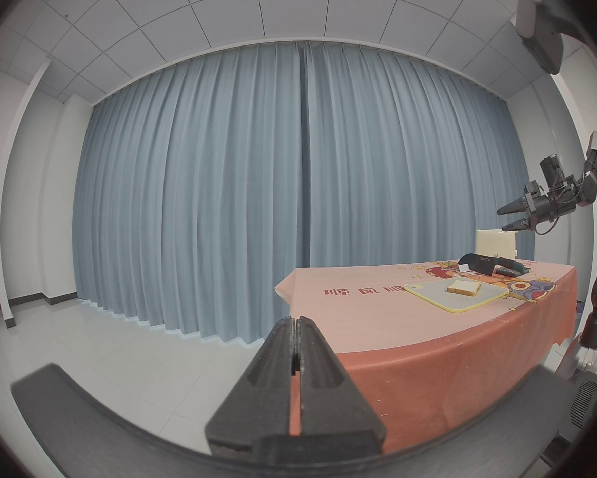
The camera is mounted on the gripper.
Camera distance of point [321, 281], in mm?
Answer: 555 millimeters
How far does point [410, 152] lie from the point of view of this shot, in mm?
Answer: 1218 millimeters
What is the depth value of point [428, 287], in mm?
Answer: 417 millimeters
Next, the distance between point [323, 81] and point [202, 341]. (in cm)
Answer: 245.4 centimeters
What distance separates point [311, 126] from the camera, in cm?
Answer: 117.8 centimeters
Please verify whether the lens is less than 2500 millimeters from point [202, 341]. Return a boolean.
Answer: True
